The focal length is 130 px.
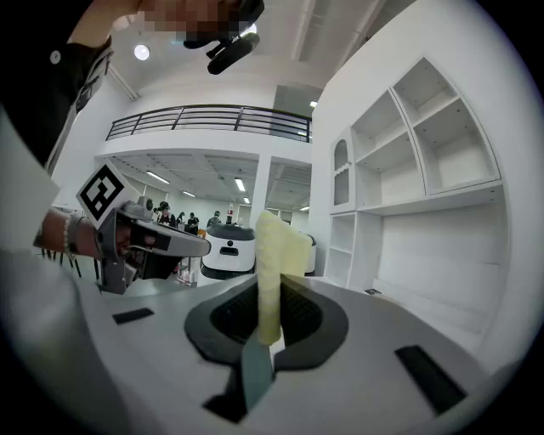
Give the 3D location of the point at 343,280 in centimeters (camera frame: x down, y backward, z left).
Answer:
(49.4, -80.6, -52.5)

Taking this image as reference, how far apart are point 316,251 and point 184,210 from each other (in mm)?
4425

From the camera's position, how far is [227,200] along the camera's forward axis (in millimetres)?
4203

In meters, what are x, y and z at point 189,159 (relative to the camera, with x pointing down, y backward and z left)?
(-1.503, -3.023, 2.272)

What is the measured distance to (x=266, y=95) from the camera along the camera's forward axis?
2949 millimetres

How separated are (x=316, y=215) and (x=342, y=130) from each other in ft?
3.913

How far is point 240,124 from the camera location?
2.436 m

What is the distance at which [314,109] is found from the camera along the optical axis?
2.292 metres

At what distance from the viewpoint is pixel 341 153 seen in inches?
34.32

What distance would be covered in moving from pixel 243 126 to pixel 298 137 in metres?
1.238

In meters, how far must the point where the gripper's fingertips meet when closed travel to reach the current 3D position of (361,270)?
0.838

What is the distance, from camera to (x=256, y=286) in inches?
3.39

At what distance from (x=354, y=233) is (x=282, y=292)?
765 mm

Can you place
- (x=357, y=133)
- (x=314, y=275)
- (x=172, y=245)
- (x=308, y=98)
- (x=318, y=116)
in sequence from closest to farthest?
(x=172, y=245) < (x=357, y=133) < (x=314, y=275) < (x=318, y=116) < (x=308, y=98)

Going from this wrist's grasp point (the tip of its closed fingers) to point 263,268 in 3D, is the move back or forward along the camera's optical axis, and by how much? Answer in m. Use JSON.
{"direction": "back", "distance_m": 0.020}

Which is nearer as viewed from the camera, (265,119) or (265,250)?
(265,250)

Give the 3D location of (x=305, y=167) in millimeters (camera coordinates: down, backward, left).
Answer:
(-938, -2483, -678)

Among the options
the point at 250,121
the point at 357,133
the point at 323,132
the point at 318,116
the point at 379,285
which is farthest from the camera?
the point at 250,121

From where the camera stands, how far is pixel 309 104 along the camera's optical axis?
3.074 meters

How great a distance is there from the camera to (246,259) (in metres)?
1.125

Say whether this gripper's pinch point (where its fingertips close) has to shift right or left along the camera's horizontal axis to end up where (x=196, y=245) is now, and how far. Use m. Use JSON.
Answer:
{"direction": "left", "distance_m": 0.088}

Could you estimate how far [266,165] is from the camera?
7.157ft

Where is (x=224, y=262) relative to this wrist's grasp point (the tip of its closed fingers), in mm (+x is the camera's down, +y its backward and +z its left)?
(391, -964, 420)

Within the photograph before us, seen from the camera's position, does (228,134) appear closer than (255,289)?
No

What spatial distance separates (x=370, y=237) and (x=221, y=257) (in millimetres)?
1163

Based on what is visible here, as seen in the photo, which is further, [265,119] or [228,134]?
[265,119]

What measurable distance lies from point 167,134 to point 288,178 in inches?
126.63
